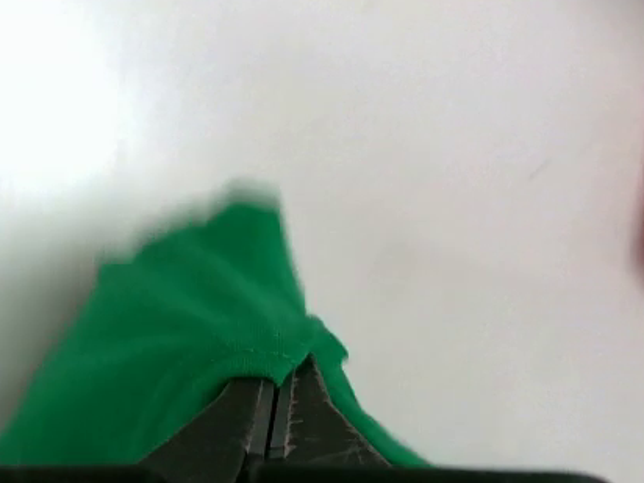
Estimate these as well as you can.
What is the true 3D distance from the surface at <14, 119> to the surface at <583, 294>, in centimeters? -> Around 48.4 cm.
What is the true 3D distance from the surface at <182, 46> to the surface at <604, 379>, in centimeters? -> Around 49.6 cm.
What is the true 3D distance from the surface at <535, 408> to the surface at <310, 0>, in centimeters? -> Around 37.2 cm.
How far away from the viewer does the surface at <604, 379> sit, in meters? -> Around 0.589 m.
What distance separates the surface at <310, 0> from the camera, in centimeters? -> Around 36.6 cm.
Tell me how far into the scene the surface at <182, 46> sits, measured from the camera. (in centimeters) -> Around 31.8 cm.
